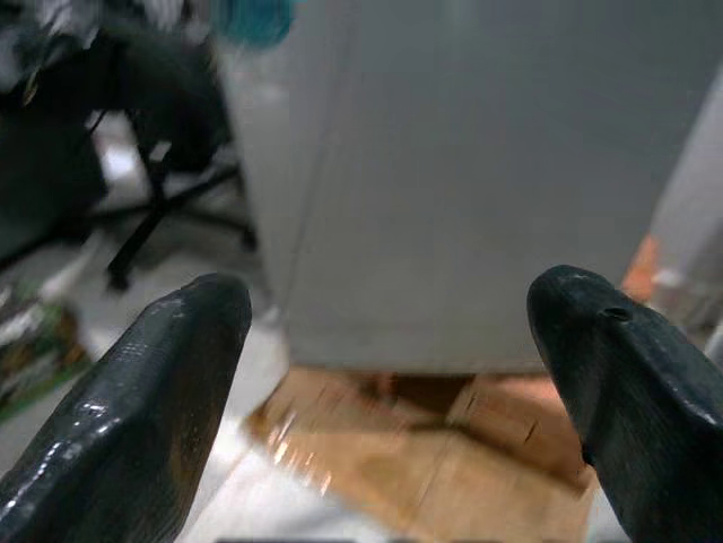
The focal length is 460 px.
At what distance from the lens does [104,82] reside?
0.962 metres

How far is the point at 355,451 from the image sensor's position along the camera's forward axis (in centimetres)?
83.8

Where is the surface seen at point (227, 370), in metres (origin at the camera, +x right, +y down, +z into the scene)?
(-0.026, 0.019, 0.087)

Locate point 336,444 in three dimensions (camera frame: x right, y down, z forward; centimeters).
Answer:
(-5.3, 31.9, 85.0)

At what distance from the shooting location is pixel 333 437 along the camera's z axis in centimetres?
85.9

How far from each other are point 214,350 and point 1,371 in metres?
1.111

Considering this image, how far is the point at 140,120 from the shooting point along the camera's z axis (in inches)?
39.72

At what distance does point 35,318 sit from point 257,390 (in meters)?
0.485

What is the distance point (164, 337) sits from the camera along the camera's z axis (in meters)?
0.068

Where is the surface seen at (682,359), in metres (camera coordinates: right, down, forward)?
(0.044, 0.012, 0.064)

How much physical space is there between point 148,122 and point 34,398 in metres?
0.643

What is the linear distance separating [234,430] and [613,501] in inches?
35.57

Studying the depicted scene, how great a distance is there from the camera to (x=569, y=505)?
2.485 ft

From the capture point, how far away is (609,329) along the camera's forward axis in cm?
7.3

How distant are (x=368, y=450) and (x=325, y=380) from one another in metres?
0.173

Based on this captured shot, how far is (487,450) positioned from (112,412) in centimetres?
86.6

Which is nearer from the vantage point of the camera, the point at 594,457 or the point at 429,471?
the point at 594,457

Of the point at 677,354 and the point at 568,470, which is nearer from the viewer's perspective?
the point at 677,354

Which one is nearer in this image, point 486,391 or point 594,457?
point 594,457

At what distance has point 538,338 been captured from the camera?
0.326ft

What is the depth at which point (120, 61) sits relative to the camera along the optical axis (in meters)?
0.943
